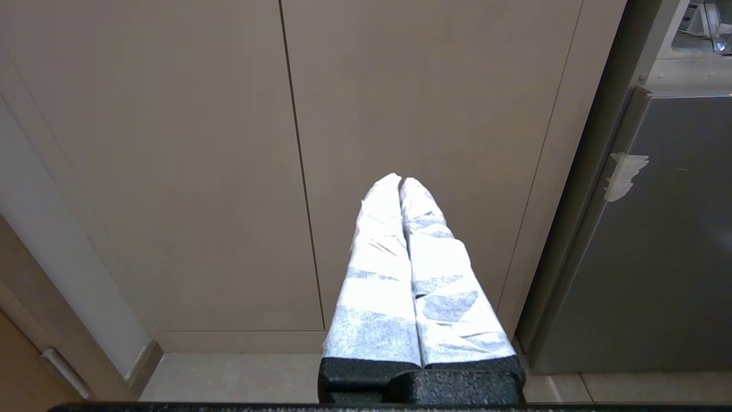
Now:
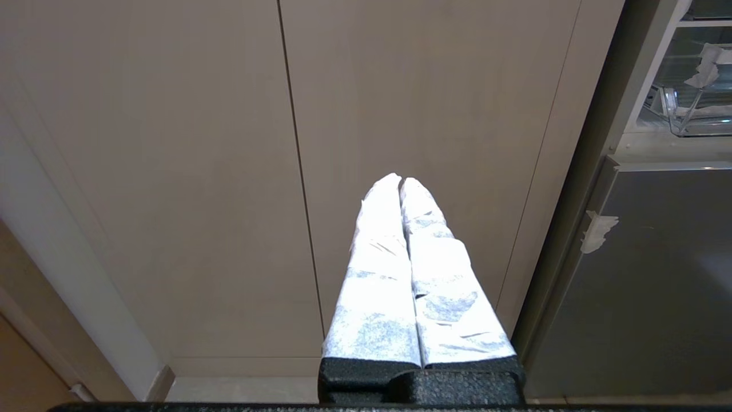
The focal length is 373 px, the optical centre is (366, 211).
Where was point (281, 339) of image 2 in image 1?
[274, 313]
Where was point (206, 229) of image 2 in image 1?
[195, 188]
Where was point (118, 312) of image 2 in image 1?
[103, 281]
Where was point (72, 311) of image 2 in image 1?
[53, 275]
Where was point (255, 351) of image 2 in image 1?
[248, 326]
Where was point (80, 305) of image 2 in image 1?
[61, 269]
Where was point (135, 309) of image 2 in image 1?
[121, 279]
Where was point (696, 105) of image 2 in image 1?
out of view
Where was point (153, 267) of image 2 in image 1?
[140, 231]
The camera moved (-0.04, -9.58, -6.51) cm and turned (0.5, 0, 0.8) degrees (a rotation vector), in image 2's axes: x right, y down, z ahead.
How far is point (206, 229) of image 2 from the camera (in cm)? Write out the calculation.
Match in image 1: (195, 188)
Lens distortion: small
Without the rotation = (195, 188) rotated by (-0.5, 0, -0.8) degrees = (195, 194)
Disparity in y = 194 - 229 = -35 px
Pixels from centre = 194 - 211 = -17 px
Depth = (focal length × move down - pixels from centre × move ahead) / disparity = (373 × (-9.58) - (-17) × (-6.51)) / (-35) = (-3573.34 - 110.67) / (-35) = -3684.01 / (-35) = 105.3 cm
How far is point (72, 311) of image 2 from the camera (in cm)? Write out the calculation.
Match in image 1: (53, 275)
Lens distortion: small
Without the rotation = (53, 275) rotated by (-0.5, 0, -0.8) degrees = (53, 283)
Disparity in y = 283 - 311 = -28 px
Pixels from centre = 283 - 211 = 72 px
Depth = (focal length × move down - pixels from centre × move ahead) / disparity = (373 × (-9.58) - 72 × (-6.51)) / (-28) = (-3573.34 - (-468.72)) / (-28) = -3104.62 / (-28) = 110.9 cm
